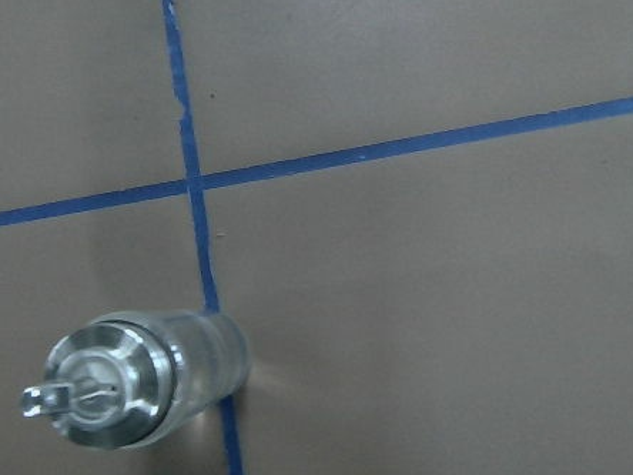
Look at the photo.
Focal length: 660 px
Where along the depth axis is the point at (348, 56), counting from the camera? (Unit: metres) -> 0.442 metres
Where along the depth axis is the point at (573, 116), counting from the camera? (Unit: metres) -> 0.430 metres
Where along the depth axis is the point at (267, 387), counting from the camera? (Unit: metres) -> 0.426 metres
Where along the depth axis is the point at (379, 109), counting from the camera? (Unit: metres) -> 0.438 metres
